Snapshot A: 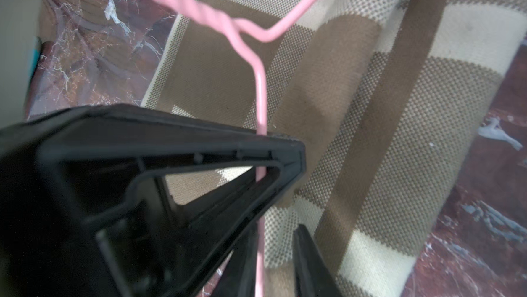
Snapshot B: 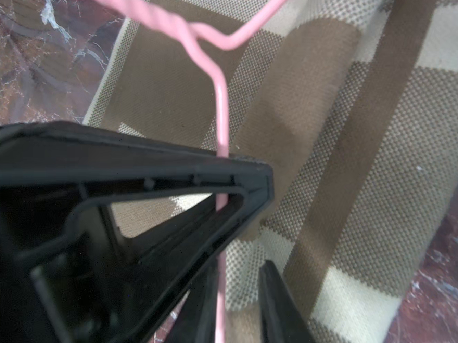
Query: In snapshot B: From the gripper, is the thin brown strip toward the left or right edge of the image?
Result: Right.
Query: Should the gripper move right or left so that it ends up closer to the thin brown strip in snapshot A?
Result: Right.
